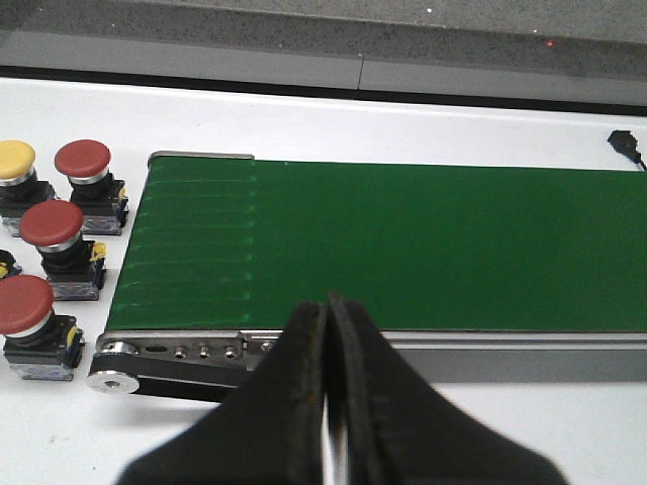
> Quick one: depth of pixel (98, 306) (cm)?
Maybe 36.8 centimeters.
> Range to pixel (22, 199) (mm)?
Estimated at 374 millimeters.
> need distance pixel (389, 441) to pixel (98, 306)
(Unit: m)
About 0.355 meters.
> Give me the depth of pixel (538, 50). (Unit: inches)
That's 20.5 inches.
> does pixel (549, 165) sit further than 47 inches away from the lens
No.
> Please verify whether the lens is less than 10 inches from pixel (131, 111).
No.
